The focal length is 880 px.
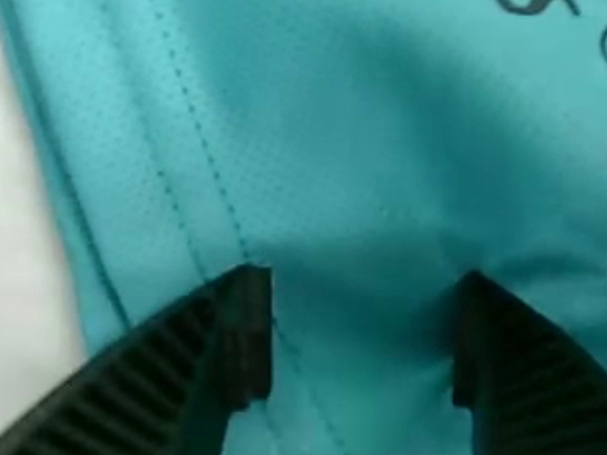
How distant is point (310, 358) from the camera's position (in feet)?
0.469

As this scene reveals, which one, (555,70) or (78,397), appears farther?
(555,70)

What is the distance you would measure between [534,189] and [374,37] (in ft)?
0.112

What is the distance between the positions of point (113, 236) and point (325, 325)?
0.037m

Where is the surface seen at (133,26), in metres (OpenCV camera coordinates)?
(-0.027, -0.031, 0.136)

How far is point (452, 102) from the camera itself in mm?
135

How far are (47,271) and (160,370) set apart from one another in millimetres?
49

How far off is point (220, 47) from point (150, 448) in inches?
2.54

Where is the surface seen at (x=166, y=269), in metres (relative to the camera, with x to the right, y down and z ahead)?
(-0.022, 0.007, 0.140)

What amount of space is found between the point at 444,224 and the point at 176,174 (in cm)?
4.3

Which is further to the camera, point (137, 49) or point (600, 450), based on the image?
point (137, 49)

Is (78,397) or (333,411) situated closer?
(78,397)

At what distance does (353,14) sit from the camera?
133 mm

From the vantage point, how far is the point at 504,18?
134 mm

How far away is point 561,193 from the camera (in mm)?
135

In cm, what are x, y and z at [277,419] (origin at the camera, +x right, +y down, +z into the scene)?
(-0.4, 3.0, 14.3)

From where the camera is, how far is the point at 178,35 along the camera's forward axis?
0.136 metres

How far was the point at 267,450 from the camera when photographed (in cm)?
14.3

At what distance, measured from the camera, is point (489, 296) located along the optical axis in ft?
0.421

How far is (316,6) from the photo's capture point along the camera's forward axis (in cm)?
13.3
